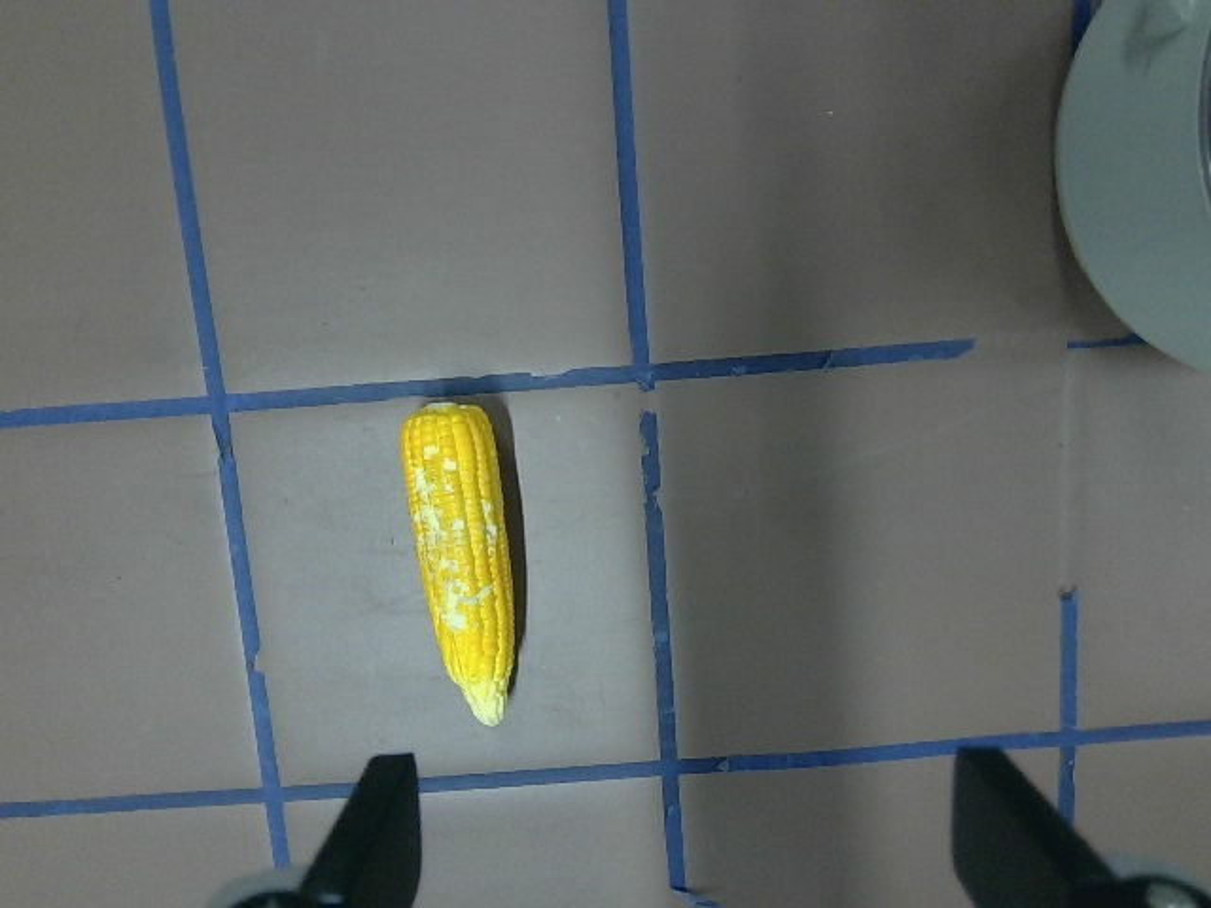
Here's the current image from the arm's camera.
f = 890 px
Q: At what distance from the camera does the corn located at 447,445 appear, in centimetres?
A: 44.5 cm
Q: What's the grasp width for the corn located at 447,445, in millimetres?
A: 46 mm
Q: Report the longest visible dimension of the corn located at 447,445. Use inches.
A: 7.2 in
